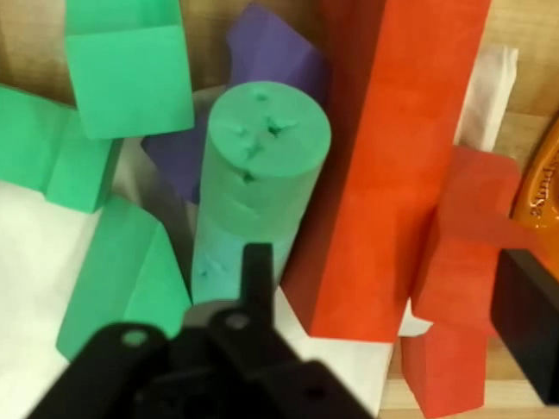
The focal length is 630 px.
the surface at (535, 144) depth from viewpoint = 329 mm.
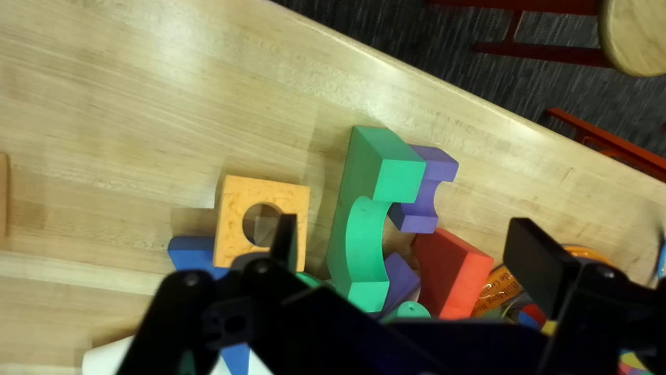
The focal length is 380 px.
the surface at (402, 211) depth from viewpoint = 362 mm.
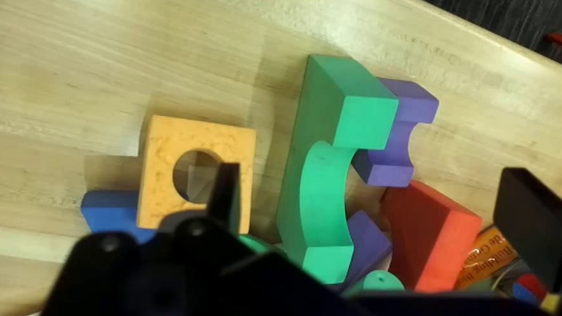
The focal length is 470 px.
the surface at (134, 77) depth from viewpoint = 322 mm.
